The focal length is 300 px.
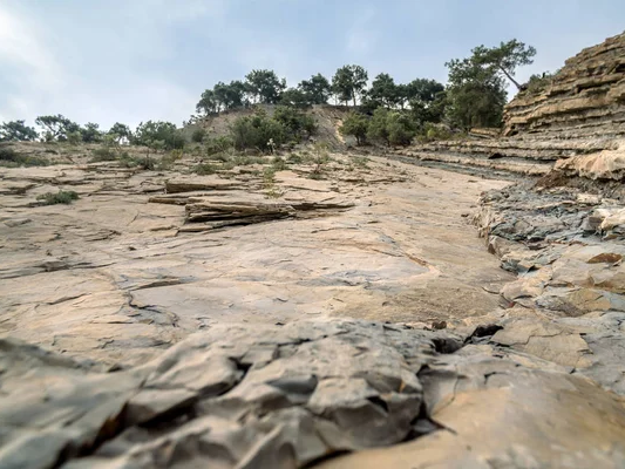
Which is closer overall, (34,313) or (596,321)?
(596,321)

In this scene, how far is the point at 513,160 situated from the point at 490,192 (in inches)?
390

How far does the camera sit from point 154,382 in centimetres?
149

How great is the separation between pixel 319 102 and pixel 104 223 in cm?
5604

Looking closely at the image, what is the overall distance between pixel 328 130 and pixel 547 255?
46.1m

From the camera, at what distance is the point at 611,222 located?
4.70 m

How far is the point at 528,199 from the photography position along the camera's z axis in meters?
7.80

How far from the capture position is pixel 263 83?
5607 cm

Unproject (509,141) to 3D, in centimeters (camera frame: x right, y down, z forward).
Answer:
(1292, -611, 1940)

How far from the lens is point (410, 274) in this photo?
14.3 feet

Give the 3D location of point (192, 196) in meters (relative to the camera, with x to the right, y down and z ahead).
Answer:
(-3.55, -1.14, 9.13)

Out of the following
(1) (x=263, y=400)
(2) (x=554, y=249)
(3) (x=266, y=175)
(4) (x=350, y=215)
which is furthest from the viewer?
(3) (x=266, y=175)

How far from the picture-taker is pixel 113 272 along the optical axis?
4.41 m

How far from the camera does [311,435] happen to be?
1.22m

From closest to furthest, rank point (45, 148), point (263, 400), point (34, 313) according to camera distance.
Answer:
point (263, 400), point (34, 313), point (45, 148)

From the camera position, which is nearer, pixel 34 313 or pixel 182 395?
pixel 182 395

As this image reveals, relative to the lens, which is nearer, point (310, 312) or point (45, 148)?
point (310, 312)

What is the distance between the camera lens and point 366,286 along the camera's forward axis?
3988mm

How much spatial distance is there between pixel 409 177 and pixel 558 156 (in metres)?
7.32

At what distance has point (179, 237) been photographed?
21.1 feet

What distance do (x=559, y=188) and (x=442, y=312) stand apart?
25.7 ft

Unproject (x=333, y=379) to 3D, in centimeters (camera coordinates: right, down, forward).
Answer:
(11, 72, 151)

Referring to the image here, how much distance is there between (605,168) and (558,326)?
285 inches
